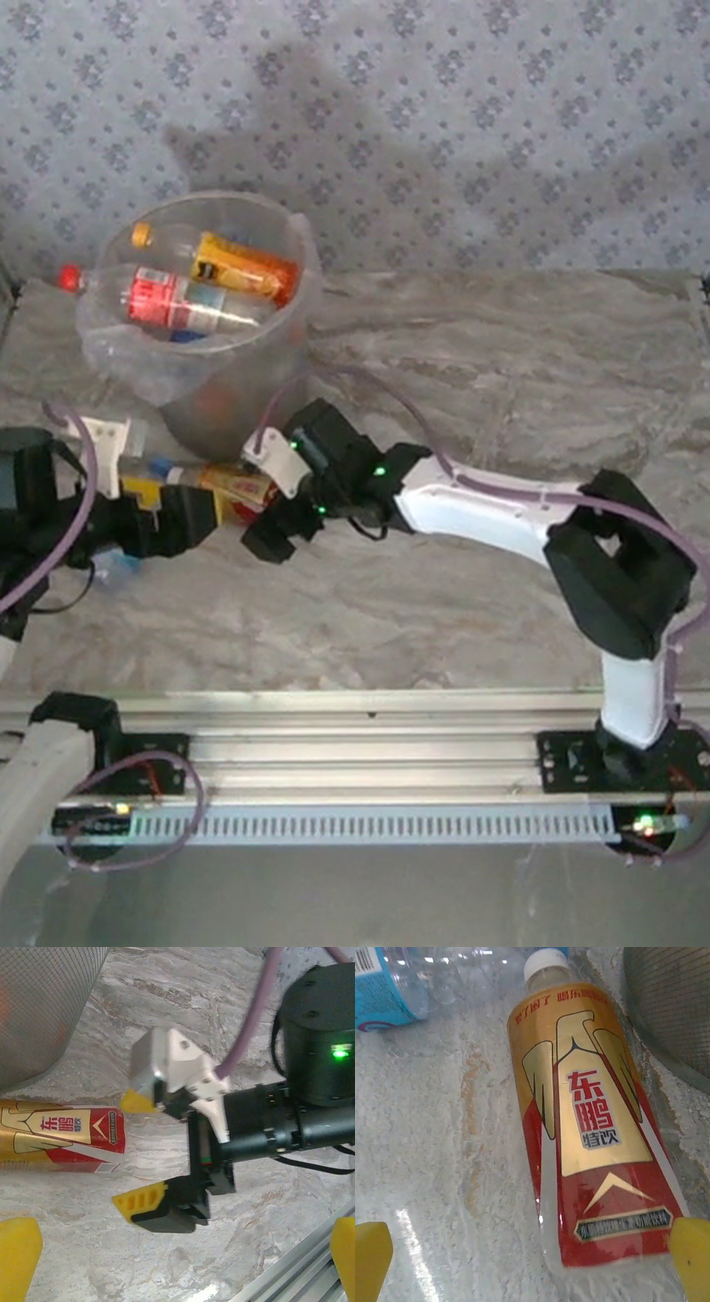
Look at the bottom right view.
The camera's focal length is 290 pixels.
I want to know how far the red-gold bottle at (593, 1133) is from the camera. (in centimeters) about 12cm
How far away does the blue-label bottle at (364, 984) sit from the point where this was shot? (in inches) about 7in
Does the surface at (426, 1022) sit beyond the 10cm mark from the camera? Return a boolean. true
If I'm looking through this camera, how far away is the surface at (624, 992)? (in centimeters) about 21cm
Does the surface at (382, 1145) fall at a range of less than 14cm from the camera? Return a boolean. false
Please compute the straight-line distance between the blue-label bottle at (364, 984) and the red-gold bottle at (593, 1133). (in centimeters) about 17cm
